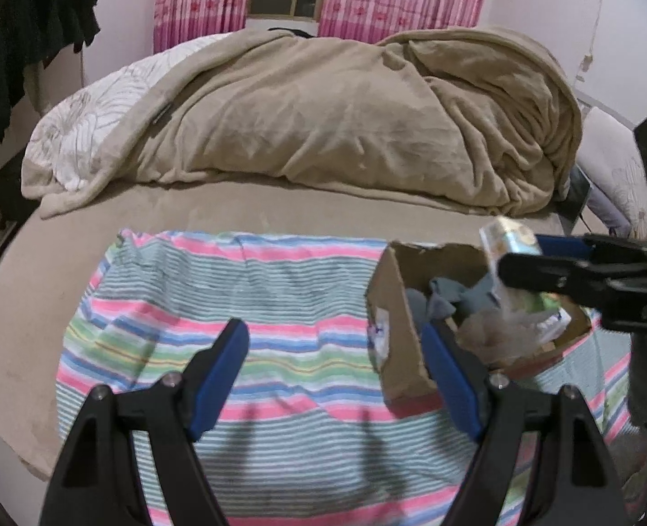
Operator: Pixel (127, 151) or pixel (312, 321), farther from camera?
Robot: Measured from the camera, the farther of pixel (127, 151) and pixel (312, 321) is pixel (127, 151).
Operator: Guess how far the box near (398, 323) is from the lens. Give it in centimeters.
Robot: The box near (398, 323) is at a depth of 19.4 centimetres.
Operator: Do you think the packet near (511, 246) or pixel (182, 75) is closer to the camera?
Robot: Of pixel (182, 75) and the packet near (511, 246), the one nearer the lens is the packet near (511, 246).
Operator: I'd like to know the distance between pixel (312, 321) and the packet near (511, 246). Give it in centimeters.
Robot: Measured in 3D, the distance from pixel (312, 321) to the packet near (511, 246) is 18.3 centimetres.
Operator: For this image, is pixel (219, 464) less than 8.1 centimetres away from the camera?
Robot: No.
